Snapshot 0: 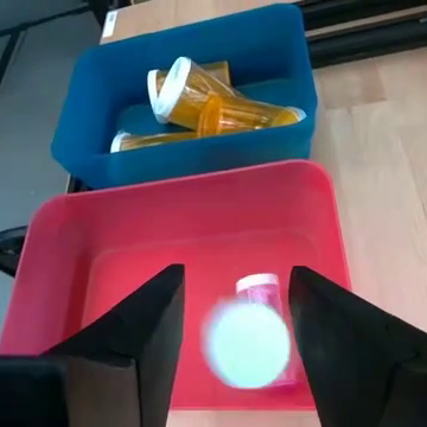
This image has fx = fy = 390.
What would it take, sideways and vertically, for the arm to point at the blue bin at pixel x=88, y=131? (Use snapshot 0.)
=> Left: 10.2cm / up: 1.6cm
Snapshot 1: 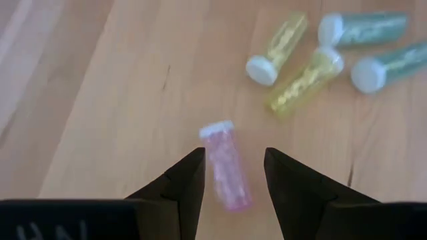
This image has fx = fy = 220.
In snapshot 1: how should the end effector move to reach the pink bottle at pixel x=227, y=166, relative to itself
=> Left: 0.2cm / down: 3.2cm / forward: 4.6cm
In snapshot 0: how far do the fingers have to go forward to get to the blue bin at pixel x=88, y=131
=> 21.0cm
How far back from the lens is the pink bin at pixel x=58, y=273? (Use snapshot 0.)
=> 24.5cm
